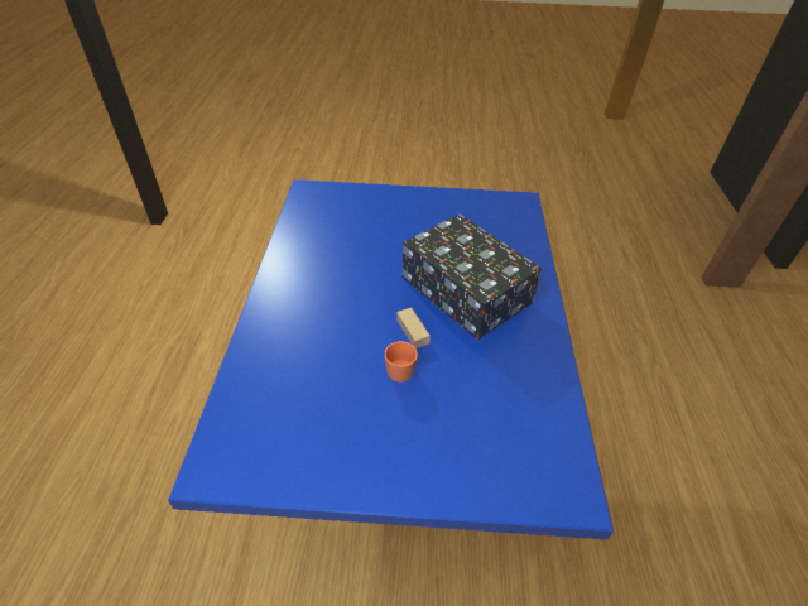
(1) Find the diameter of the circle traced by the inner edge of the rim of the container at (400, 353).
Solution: 4.7 centimetres
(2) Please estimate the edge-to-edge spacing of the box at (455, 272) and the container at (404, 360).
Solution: 11.9 centimetres
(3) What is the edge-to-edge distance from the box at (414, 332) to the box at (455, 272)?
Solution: 5.2 centimetres
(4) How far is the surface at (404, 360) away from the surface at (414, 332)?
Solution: 5.1 centimetres
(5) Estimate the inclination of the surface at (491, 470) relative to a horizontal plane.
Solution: 0°
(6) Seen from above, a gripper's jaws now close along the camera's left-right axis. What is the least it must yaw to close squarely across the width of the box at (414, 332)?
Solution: 26°
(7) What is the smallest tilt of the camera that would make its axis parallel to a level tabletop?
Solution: 45°
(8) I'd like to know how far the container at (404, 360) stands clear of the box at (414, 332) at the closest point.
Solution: 2.8 centimetres
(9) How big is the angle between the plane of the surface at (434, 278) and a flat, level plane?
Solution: 90°
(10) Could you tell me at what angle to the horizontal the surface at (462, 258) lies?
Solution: 0°
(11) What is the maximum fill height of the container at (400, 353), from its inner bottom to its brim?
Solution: 4.0 centimetres
